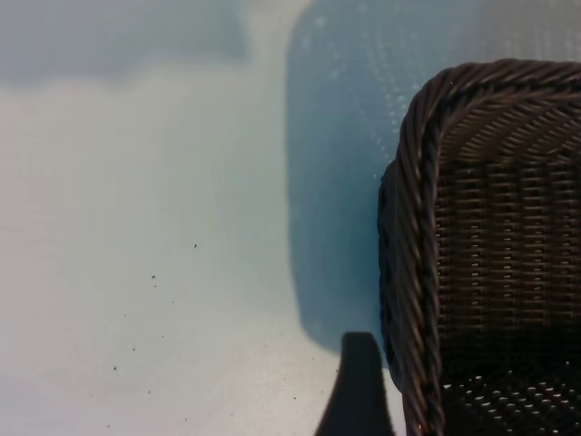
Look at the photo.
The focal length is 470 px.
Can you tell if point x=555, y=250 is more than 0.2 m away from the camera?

yes

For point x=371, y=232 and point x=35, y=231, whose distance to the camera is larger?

point x=371, y=232

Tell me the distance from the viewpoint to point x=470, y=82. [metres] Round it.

0.18 m

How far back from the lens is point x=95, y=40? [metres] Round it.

0.21 m

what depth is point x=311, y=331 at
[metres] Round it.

0.25 m

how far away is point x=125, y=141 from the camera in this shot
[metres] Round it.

0.22 m

